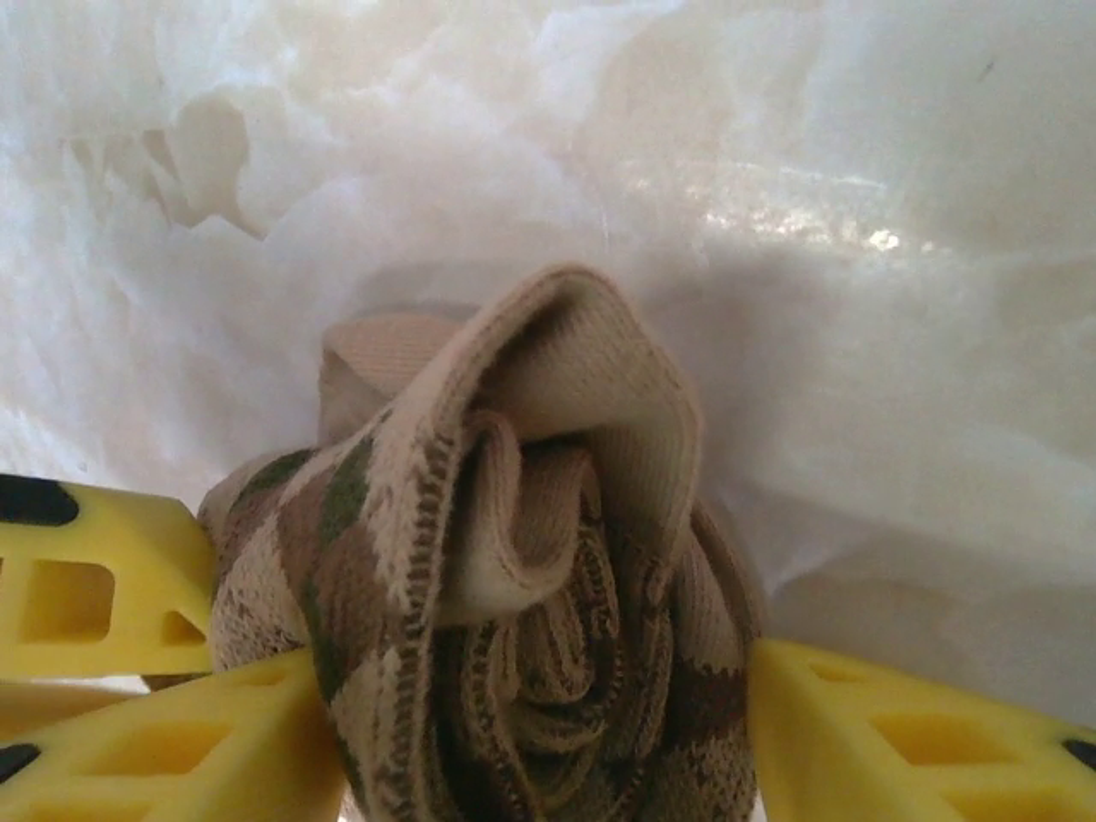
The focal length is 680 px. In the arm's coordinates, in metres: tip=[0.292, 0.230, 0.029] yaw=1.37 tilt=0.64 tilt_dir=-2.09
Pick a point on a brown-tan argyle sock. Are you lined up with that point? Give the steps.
Brown-tan argyle sock: pixel (516, 600)
Where the gripper would land if it went straight down: (552, 672)
Error right in the picture ~ 0.008 m (as if seen from straight overhead; perspective puts the point's pixel left of the landing spot)
Error up in the picture ~ 0.023 m
Picture right, in the arm's axes = (cos(yaw), sin(yaw)) = (cos(1.37), sin(1.37)) = (0.199, 0.980)
Picture up, in the arm's axes = (-sin(yaw), cos(yaw)) = (-0.980, 0.199)
Move = error right * picture right + error up * picture up = 0.008 * (0.199, 0.980) + 0.023 * (-0.980, 0.199) = (-0.021, 0.012) m
New position = tip + move = (0.292, 0.230) + (-0.021, 0.012) = (0.271, 0.242) m
Length of the move = sqrt((-0.021)**2 + 0.012**2) = 0.024 m
Lined up (within 0.02 m)? 0.024 >= 0.02, so no
